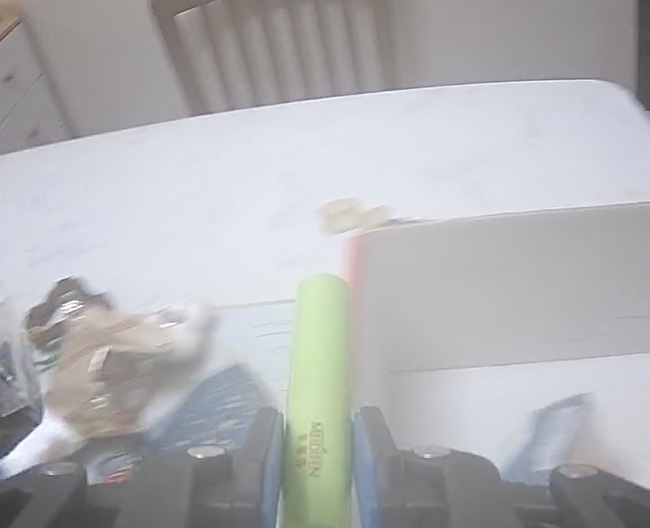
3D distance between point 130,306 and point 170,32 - 86 centimetres.
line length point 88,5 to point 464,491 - 142 centimetres.
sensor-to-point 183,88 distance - 129 centimetres.
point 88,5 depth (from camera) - 128 centimetres.
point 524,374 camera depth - 38 centimetres.
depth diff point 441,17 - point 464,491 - 120 centimetres.
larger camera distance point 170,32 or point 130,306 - Point 170,32.
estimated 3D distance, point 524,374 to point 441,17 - 107 centimetres.
